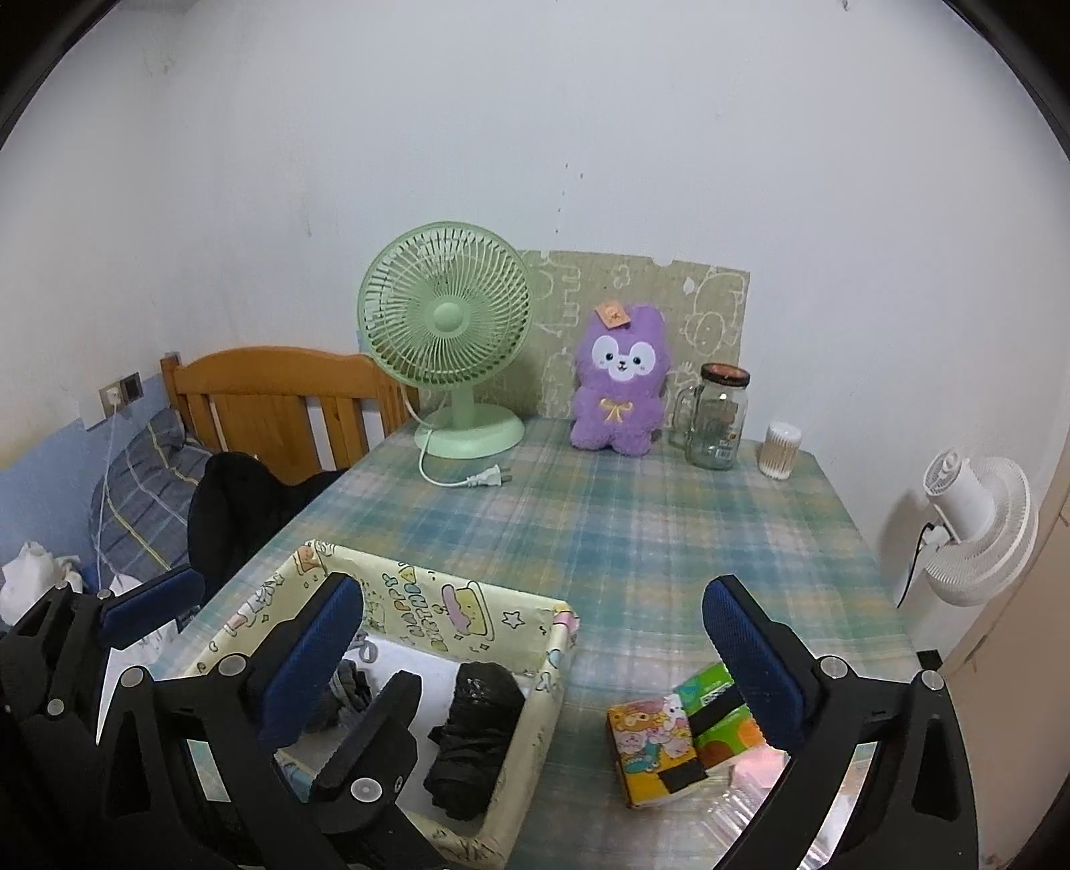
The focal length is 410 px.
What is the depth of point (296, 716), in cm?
6.6
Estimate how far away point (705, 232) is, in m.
0.505
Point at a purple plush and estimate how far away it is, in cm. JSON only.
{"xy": [618, 409], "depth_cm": 56.0}
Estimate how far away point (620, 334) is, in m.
0.562
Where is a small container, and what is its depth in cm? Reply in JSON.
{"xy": [711, 430], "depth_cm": 52.6}
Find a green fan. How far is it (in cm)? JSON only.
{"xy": [443, 300], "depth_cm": 44.2}
